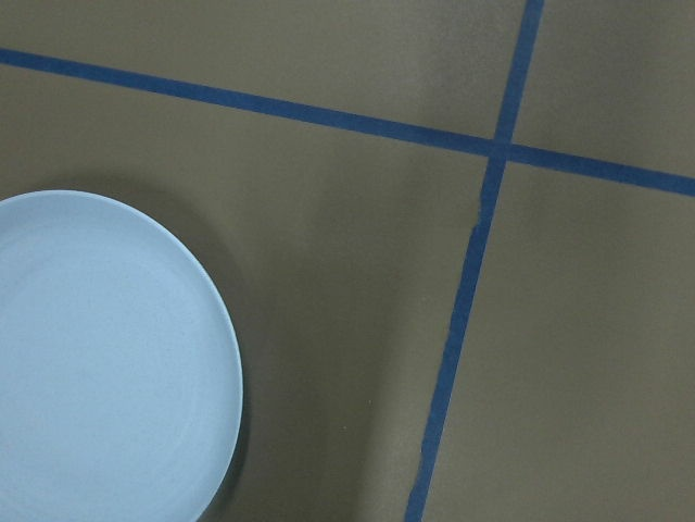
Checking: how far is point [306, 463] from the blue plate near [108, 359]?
Around 14.0cm.
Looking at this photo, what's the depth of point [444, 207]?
Around 29.4cm.
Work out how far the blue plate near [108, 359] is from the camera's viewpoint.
Around 31.5cm.
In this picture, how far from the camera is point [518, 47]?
Around 28.9cm.
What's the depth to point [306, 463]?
Around 30.5cm.
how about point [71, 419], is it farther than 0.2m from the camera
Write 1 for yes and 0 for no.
1
